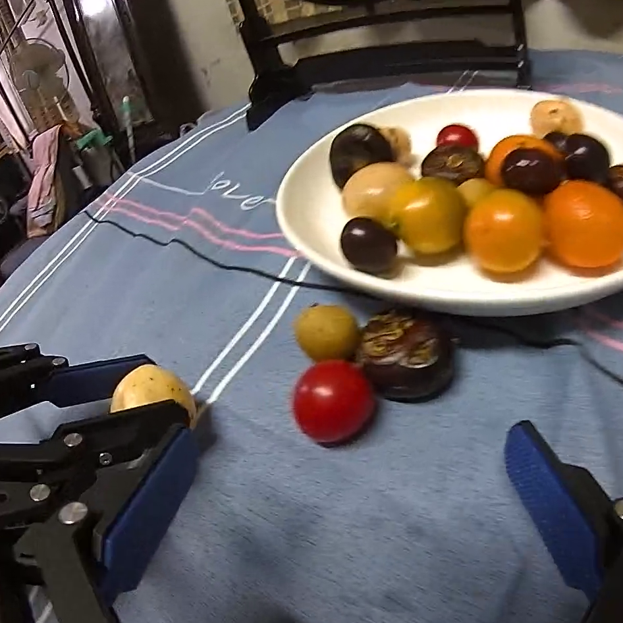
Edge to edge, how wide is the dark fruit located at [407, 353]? Roughly 38 mm.
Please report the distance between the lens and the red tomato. Somewhere near 144 mm.
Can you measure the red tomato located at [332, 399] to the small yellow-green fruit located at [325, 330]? 38 mm or so.
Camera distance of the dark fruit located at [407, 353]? 154 mm or so.
